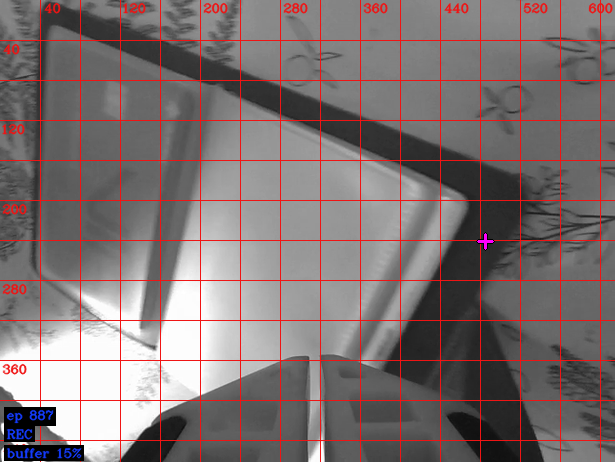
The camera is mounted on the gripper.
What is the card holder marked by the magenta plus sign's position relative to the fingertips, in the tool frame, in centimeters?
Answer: right: 3.9 centimetres / up: 3.4 centimetres / forward: 0.6 centimetres
